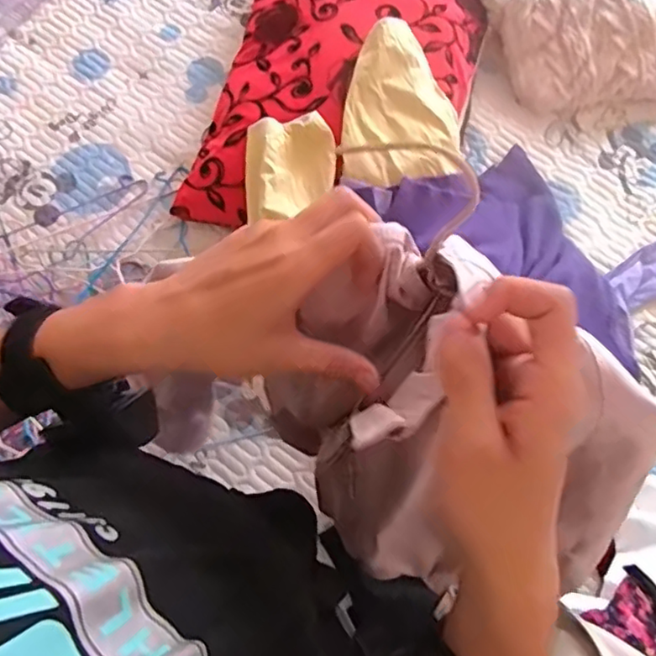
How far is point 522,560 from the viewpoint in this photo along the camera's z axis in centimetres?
29.1

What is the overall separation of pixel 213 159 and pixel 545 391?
87.4 centimetres

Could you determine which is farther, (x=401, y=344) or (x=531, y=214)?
(x=531, y=214)

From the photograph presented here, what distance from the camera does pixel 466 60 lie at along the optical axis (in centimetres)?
109.2

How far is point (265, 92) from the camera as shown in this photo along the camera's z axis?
1.03m

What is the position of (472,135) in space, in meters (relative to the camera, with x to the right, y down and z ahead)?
(0.274, -0.371, 1.150)

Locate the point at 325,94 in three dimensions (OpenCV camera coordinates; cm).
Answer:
(-0.4, -39.6, 100.4)

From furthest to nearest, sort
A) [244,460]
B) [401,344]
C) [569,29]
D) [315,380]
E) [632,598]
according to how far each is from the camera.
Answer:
[569,29]
[244,460]
[632,598]
[315,380]
[401,344]

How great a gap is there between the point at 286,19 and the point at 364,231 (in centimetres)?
89.0

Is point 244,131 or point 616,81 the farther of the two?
point 616,81

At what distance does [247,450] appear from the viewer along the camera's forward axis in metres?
0.99

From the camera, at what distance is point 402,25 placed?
1.00 m

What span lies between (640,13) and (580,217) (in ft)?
1.30

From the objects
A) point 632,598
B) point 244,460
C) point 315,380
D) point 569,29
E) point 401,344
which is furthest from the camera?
point 569,29

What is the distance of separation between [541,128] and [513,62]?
0.463ft

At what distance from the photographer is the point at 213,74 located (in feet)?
3.82

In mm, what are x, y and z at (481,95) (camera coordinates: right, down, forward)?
(299, -458, 1170)

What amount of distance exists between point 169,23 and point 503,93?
0.68 meters

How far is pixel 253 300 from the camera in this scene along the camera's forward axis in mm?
317

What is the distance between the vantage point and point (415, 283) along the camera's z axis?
347mm

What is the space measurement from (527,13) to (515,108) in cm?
17.3

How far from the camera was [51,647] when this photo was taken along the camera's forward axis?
215 millimetres
